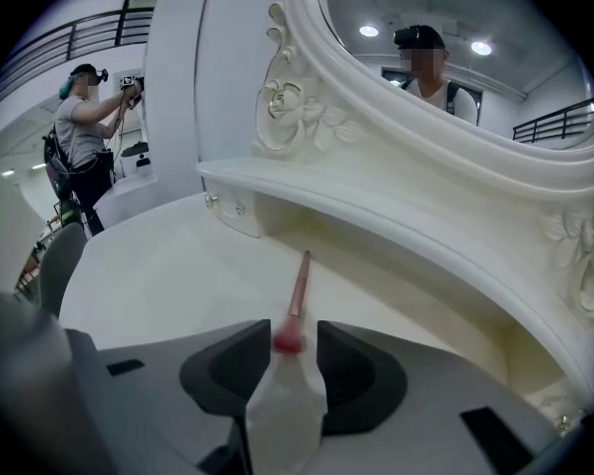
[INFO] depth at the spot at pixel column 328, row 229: 23.9cm
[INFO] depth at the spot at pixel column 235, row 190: 18.2cm
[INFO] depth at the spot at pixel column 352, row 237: 21.1cm
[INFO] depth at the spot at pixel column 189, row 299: 12.0cm
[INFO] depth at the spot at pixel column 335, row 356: 7.0cm
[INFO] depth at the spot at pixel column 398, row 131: 12.7cm
